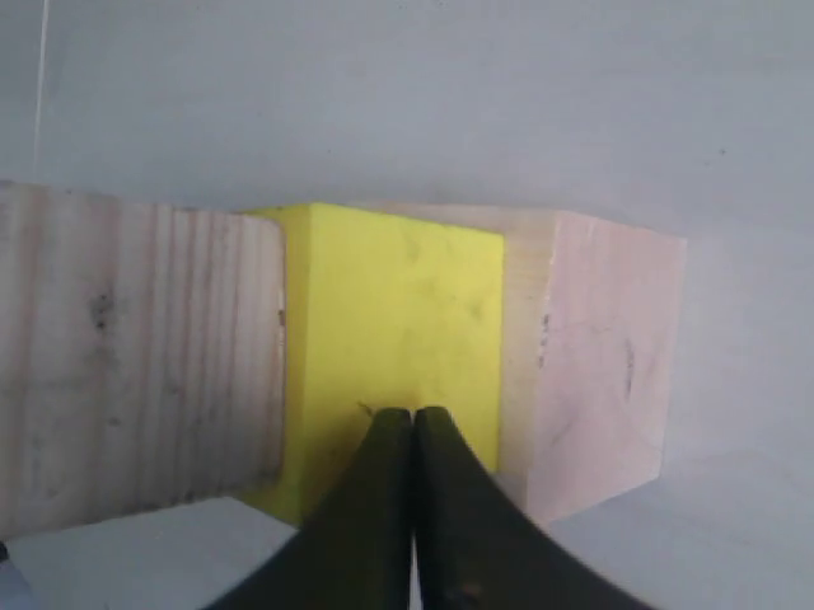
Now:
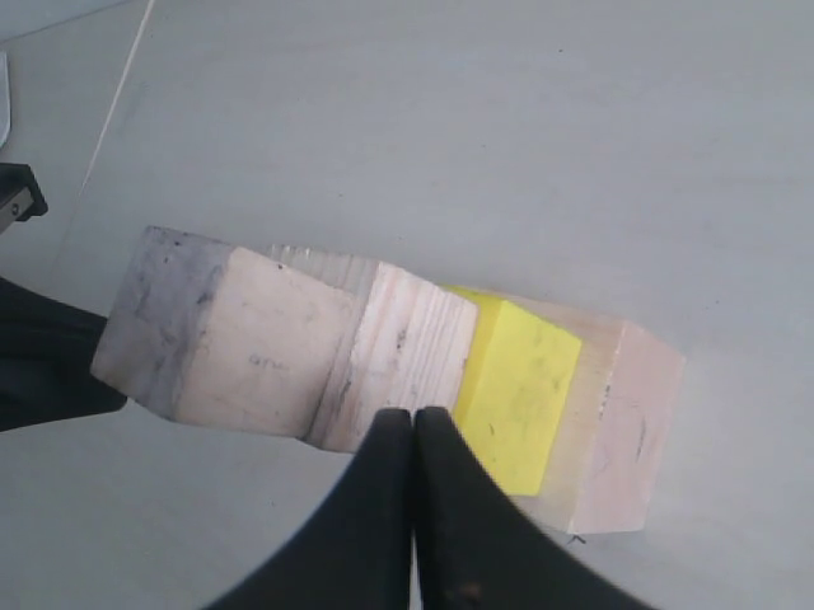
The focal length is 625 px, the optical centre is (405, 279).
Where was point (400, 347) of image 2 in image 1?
[105, 326]
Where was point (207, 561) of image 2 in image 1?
[207, 535]
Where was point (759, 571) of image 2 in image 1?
out of view
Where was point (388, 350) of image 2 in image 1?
[74, 337]
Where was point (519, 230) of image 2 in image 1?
[460, 96]
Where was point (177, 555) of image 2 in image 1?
[180, 532]
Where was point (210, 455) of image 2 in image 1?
hidden
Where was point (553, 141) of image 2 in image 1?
out of view
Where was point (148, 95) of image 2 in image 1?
[67, 33]
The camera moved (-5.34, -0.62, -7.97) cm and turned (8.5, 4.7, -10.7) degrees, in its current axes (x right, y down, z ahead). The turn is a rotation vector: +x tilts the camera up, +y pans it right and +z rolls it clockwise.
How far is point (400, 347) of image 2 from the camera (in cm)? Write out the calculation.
Same point in image 1: (105, 326)
Lens distortion: small
Corrected for the turn = (105, 326) rotated by (-8.5, -4.7, 10.7) degrees = (21, 359)
Shift in x = 21 - 400 = -379 px
Pixels from centre = 21 - 405 = -384 px
Depth = (focal length × move right - pixels from centre × move ahead) / shift = (625 × (-5.34) - (-384) × (-7.97)) / (-379) = (-3337.5 - 3060.48) / (-379) = -6397.98 / (-379) = 16.9 cm
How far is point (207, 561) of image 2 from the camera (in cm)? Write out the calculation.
Same point in image 1: (207, 535)
Lens distortion: small
Corrected for the turn = (207, 535) rotated by (-8.5, -4.7, 10.7) degrees = (73, 610)
Shift in x = 73 - 207 = -134 px
Pixels from centre = 73 - 405 = -332 px
Depth = (focal length × move right - pixels from centre × move ahead) / shift = (625 × (-5.34) - (-332) × (-7.97)) / (-134) = (-3337.5 - 2646.04) / (-134) = -5983.54 / (-134) = 44.7 cm
